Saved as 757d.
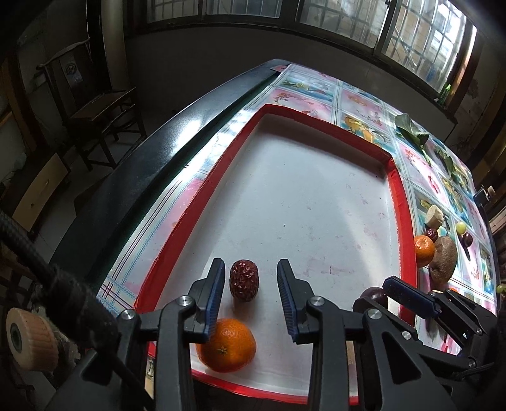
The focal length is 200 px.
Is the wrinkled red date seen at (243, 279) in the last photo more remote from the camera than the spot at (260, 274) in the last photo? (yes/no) No
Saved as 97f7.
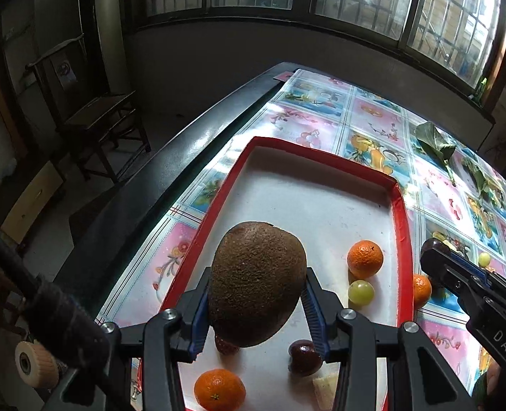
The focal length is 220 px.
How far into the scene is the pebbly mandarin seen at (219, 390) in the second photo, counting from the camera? 10.3cm
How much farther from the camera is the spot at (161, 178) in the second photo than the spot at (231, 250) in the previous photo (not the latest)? 9.5cm
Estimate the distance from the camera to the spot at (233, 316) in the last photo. 8.3cm
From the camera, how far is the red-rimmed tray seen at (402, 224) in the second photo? 20.4cm
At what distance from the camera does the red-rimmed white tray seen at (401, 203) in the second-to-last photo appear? 17.7cm
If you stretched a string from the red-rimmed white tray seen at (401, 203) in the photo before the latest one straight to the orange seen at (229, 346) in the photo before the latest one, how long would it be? 22.3cm
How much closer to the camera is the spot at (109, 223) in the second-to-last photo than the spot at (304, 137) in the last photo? 17.8cm
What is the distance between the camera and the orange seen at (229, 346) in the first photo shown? 8.6cm
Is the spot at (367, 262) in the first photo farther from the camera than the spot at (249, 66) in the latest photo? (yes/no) No
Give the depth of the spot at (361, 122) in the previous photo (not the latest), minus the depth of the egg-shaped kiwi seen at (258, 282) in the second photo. 23.0cm
